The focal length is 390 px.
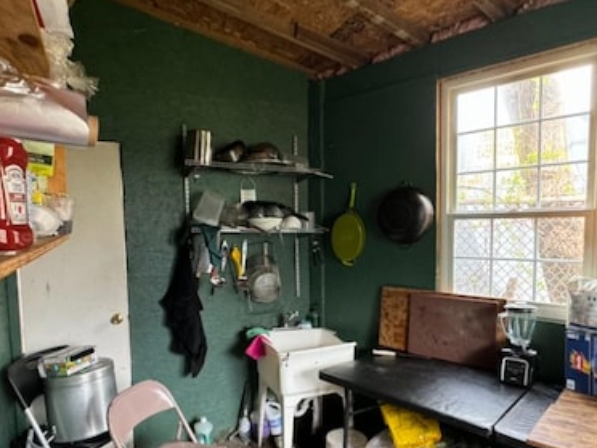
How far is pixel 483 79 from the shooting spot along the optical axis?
2270 millimetres

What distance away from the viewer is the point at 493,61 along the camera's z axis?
2215 millimetres

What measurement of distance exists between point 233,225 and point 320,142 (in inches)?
38.4

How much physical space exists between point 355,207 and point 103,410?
1.95 meters

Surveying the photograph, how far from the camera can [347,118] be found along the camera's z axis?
9.26 feet

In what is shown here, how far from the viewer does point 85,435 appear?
5.95 ft

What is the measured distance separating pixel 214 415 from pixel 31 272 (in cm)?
146

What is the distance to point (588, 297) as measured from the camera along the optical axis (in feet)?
5.73

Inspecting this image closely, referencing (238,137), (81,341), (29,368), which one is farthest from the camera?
(238,137)

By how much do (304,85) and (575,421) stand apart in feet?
8.39

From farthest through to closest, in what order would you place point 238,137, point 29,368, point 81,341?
1. point 238,137
2. point 81,341
3. point 29,368

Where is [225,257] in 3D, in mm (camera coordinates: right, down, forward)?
(-498, 235, 2571)

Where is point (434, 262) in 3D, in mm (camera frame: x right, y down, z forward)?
(803, 245, 2398)

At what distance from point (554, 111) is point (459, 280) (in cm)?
98

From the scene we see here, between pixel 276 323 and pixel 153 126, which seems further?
pixel 276 323

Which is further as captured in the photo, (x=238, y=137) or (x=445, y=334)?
(x=238, y=137)

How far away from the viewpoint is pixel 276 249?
111 inches

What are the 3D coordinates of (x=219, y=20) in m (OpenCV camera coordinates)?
(-0.49, -1.22, 2.45)

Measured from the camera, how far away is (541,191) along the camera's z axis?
211cm

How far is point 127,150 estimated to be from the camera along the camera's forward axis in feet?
7.58

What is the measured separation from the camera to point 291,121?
2961 mm

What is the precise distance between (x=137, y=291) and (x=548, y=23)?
2593 mm
